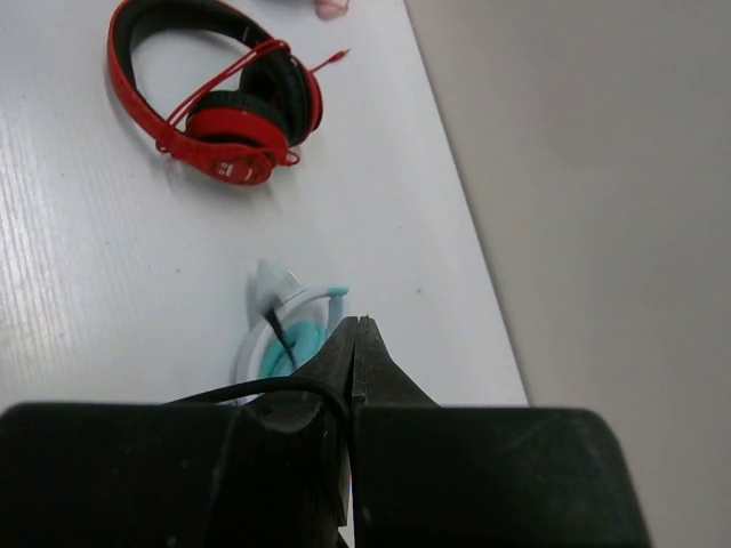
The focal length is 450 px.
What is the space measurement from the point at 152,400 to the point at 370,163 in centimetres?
35.0

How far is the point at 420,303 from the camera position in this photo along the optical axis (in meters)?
0.547

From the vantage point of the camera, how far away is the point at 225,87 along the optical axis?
0.448 metres

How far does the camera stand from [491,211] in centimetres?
62.5

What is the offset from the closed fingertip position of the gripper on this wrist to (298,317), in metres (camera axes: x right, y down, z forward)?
(-0.062, 0.023, 0.247)

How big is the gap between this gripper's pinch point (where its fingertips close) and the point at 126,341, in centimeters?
27.2

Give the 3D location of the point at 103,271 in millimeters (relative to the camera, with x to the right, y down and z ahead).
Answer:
(-211, 0, 345)

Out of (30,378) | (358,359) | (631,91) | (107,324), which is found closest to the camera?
(358,359)

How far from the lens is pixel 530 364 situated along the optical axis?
2.035 ft

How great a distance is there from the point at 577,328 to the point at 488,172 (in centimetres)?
23.6

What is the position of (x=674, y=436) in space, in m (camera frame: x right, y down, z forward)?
(0.331, 0.184, 0.491)

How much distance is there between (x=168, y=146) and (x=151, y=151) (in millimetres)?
37

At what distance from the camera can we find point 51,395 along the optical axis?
1.011 feet

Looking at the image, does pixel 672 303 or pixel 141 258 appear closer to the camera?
pixel 141 258

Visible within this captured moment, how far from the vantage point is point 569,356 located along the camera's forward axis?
573mm

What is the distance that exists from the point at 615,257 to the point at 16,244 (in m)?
0.562

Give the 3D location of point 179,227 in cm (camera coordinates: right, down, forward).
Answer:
(-17.1, -3.7, 38.9)

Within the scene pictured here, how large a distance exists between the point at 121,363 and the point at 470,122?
20.28 inches

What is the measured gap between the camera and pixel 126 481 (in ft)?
0.100

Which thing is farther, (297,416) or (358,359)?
(358,359)

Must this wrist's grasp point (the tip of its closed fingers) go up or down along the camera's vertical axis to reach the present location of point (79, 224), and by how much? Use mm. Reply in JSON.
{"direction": "up", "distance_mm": 55}

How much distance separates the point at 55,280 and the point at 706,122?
0.576 meters

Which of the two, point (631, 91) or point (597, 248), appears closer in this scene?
point (631, 91)

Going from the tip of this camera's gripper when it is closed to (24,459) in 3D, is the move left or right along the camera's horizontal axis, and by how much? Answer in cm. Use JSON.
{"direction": "left", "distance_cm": 1.9}

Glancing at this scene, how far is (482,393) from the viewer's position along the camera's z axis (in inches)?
22.73

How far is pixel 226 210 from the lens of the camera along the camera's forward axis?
420mm

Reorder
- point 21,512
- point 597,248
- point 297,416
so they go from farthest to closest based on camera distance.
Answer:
point 597,248, point 297,416, point 21,512
